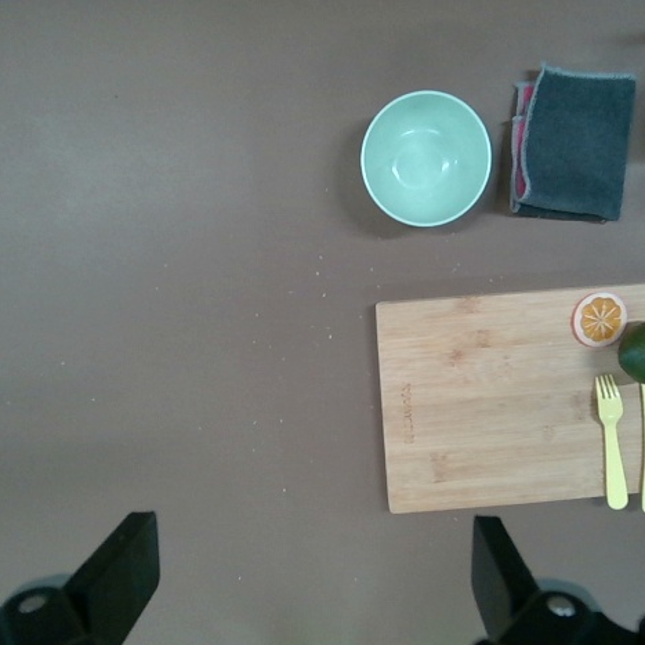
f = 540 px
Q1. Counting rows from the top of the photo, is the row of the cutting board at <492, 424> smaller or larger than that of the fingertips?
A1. smaller

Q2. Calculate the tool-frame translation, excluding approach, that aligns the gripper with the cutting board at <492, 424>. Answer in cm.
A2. right 16.3 cm, down 8.6 cm

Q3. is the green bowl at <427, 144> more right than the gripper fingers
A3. yes

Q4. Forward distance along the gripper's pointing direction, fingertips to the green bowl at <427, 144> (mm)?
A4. around 380 mm

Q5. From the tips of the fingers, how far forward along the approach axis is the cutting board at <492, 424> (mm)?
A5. around 405 mm

